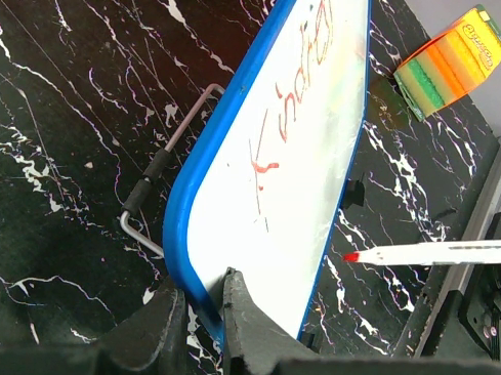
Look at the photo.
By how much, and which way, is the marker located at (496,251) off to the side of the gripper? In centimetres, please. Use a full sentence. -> The horizontal offset in the image from the tool tip to the marker located at (496,251) is 12.3 centimetres right.
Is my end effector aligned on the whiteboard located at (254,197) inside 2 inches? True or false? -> True.
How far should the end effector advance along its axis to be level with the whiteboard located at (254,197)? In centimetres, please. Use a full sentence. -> Depth-wise, along the approach, the whiteboard located at (254,197) lies in front of the fingers by 2.6 centimetres.
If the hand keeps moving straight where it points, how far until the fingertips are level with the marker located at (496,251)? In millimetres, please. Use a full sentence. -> Projected onto the approach axis, the distance from the fingertips to the marker located at (496,251) comes to 19 millimetres.
